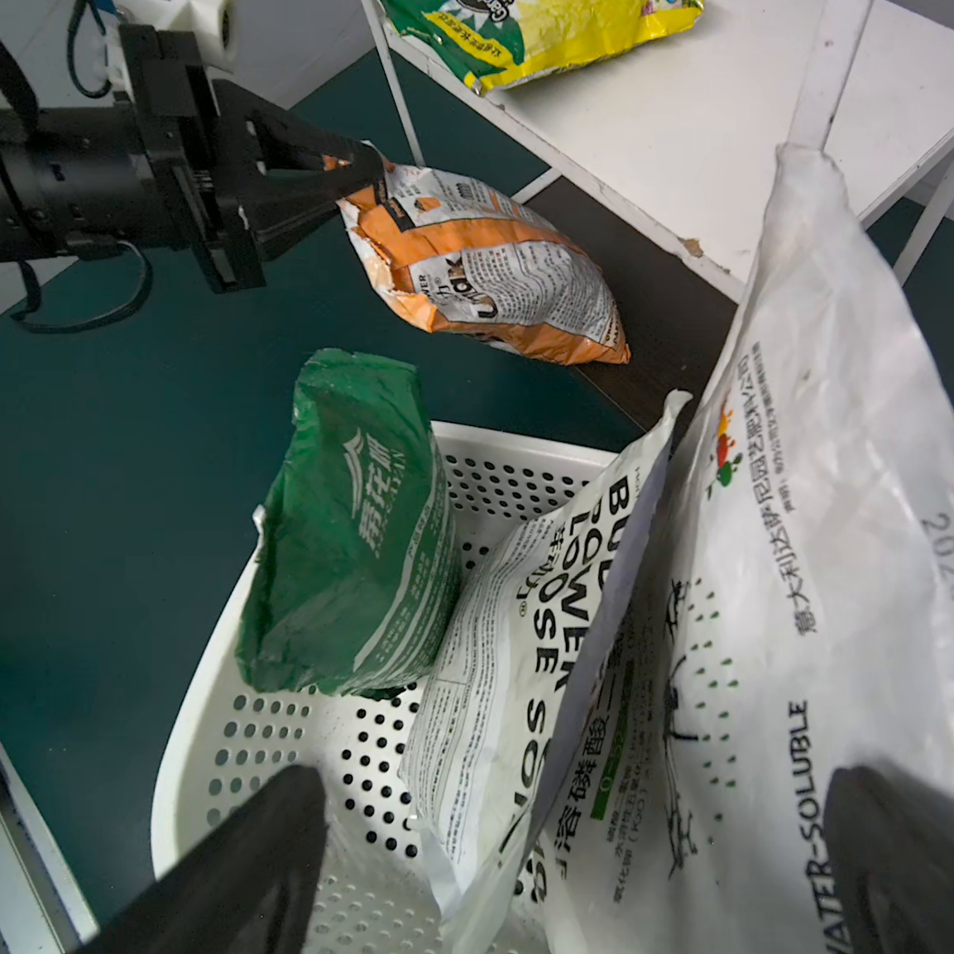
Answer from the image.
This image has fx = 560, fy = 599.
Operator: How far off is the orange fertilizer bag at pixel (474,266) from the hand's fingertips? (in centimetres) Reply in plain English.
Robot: From the end effector fingertips to the orange fertilizer bag at pixel (474,266) it is 26.5 centimeters.
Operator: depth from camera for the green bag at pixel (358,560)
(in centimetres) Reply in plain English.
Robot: The estimated depth of the green bag at pixel (358,560) from the camera is 21.2 centimeters.
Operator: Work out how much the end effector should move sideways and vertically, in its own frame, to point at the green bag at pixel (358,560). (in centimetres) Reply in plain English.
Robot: To center the green bag at pixel (358,560) on the tool axis, the gripper moves 7.8 centimeters left and 2.9 centimeters down.
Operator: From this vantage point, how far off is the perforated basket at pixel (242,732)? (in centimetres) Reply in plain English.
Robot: The picture puts the perforated basket at pixel (242,732) at a depth of 28.5 centimeters.
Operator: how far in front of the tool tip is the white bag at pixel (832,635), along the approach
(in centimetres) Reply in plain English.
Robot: Along the gripper's pointing direction, the white bag at pixel (832,635) lies ahead of the fingertips by 2.2 centimeters.
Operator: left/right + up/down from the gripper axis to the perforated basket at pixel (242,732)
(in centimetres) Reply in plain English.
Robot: The sideways and vertical offset from the gripper's axis to the perforated basket at pixel (242,732) is 16.5 centimeters left and 14.4 centimeters down.
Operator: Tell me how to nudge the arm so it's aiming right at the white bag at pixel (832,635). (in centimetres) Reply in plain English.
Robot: To aim the arm at the white bag at pixel (832,635), jog it 5.1 centimeters right and 1.7 centimeters up.
